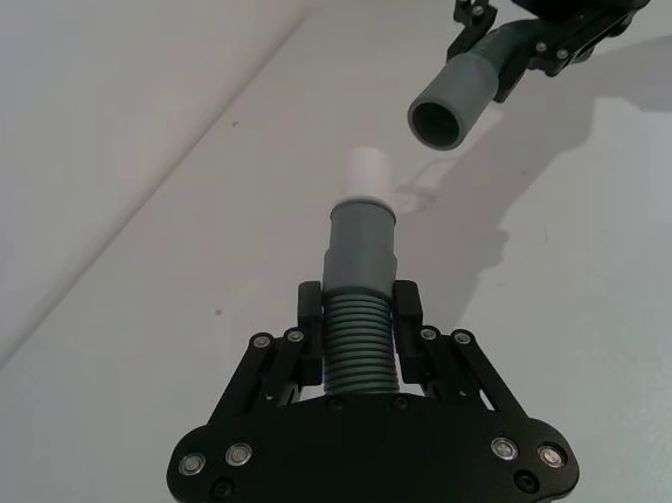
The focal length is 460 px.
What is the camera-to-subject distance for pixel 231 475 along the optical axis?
102mm

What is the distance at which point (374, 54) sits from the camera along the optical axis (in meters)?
0.650

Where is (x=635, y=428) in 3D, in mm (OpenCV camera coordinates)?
(160, 95, 243)

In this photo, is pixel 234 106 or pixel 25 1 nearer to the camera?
pixel 25 1

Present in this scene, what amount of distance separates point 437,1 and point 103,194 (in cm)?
58.4

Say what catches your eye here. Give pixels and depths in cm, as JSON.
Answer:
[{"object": "smooth grey cuff", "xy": [361, 243], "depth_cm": 18.0}]

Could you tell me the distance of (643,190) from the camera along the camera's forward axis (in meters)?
0.344

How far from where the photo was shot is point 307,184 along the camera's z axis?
1.537 feet

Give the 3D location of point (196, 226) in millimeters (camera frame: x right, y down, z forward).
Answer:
(-136, -24, 452)

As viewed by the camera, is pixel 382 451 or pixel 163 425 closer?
pixel 382 451

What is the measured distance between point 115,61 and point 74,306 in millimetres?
253

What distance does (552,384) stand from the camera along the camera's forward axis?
26.7 centimetres

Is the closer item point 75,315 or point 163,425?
point 163,425

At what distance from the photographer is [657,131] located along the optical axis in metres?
0.378

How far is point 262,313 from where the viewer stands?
357 mm

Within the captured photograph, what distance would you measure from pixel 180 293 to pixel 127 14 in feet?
1.014

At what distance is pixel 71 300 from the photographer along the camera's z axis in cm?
40.9

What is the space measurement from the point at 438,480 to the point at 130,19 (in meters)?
0.537
